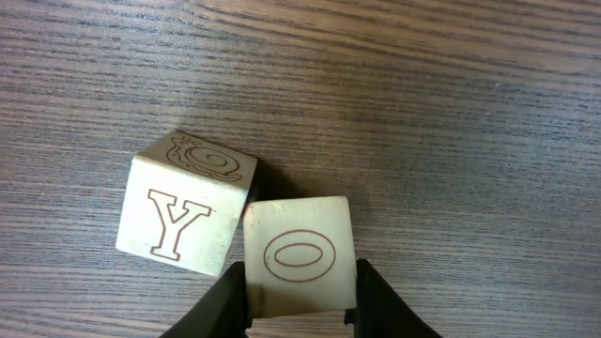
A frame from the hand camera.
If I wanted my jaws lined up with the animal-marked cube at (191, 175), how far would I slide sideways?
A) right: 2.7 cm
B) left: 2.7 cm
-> B
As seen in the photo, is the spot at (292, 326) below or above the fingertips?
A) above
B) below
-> B
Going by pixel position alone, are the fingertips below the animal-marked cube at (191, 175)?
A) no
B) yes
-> B
